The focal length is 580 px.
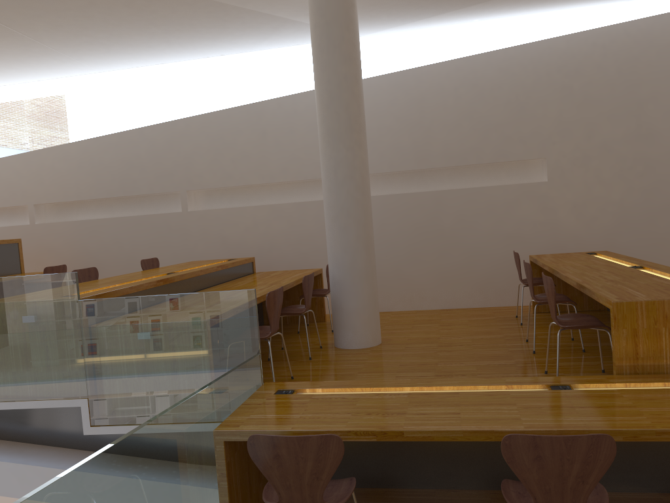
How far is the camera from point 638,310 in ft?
9.73

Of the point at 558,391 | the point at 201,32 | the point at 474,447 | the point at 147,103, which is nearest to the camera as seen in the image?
the point at 558,391

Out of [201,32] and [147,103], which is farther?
[147,103]

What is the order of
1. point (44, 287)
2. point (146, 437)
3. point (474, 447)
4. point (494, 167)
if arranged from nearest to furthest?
point (146, 437) < point (474, 447) < point (44, 287) < point (494, 167)

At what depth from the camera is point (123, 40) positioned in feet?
21.2

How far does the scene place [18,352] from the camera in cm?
354

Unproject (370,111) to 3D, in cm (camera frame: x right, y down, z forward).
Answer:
(42, -164, 679)

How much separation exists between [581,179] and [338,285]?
3.18 metres

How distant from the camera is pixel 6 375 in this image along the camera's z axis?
3562mm

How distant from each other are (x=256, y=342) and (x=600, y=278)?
7.67 feet

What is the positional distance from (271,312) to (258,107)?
3835 mm

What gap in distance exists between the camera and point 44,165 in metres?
7.66

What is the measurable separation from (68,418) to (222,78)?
4744mm

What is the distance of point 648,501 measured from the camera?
2.88 metres

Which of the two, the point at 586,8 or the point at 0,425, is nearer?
the point at 0,425

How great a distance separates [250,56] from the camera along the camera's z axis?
7143mm

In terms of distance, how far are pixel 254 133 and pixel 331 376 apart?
3.80m

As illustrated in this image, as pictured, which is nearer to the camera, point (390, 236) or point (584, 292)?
point (584, 292)

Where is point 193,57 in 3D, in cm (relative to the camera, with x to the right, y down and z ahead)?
(-173, -237, 709)

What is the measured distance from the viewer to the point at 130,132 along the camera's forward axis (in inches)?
291

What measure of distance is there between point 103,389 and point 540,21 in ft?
19.1

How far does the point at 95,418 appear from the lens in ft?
11.5

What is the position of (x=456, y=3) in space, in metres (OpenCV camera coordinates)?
(1.23, -2.51, 5.88)
